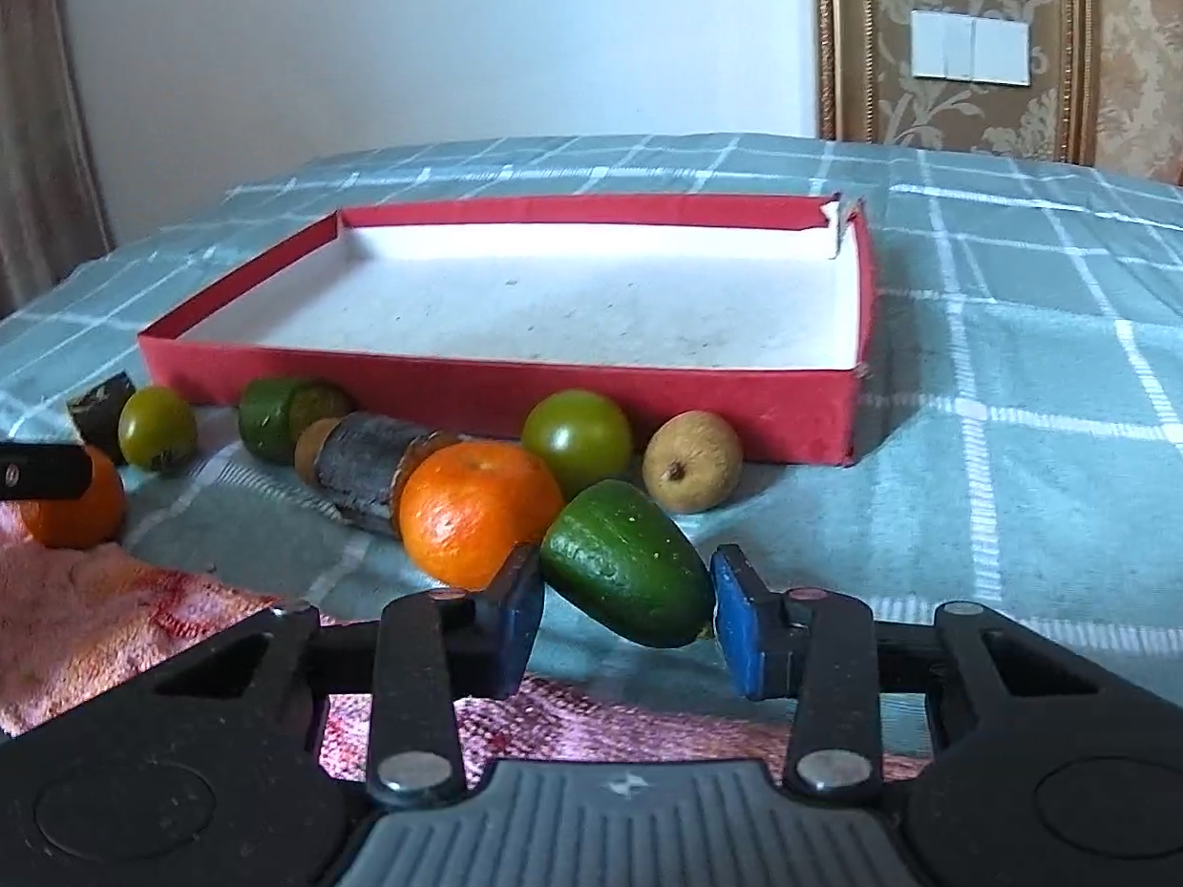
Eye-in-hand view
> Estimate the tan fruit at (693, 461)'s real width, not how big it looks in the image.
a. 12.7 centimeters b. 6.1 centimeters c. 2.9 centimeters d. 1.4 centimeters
c
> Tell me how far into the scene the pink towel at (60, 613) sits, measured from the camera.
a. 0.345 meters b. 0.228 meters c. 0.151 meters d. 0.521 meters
c
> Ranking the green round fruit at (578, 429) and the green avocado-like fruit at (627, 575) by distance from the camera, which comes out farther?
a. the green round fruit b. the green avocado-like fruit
a
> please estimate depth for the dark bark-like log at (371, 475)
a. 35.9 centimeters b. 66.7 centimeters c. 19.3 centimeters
c
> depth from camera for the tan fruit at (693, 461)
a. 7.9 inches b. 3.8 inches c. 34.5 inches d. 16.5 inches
a
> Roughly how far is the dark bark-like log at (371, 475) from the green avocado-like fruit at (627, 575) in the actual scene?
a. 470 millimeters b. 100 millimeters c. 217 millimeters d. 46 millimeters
b
